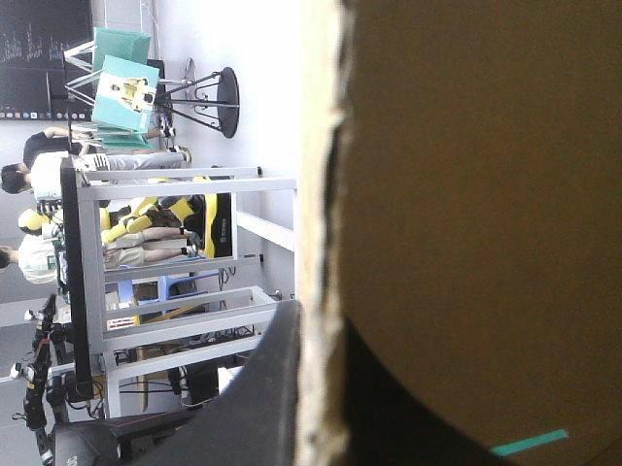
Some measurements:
Prompt: What is the distance between the surface at (400, 400) and the surface at (61, 139), measured point to point?
Response: around 4.09 m

Prompt: Is the distance from the camera to the surface at (141, 384) greater than the distance to the surface at (71, 20)? (Y/N)
Response: N

Prompt: Report the depth difference of the surface at (61, 139) with respect to the surface at (400, 400).
Response: around 3.60 m

Prompt: Where along the depth axis is the surface at (66, 183), counting from the camera?
Response: around 1.66 m

